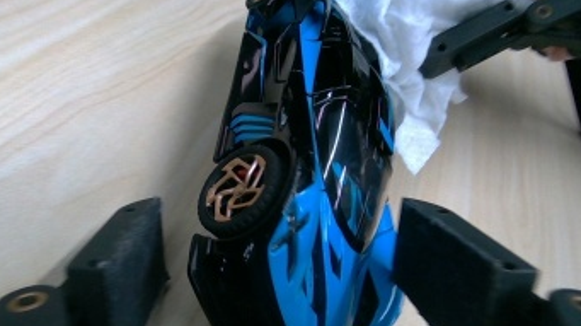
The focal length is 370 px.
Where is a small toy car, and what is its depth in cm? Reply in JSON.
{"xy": [300, 296], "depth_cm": 6.8}
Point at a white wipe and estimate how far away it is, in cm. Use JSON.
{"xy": [399, 19], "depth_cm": 13.2}
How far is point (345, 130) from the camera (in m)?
0.080
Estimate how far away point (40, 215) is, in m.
0.101
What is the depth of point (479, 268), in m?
0.066
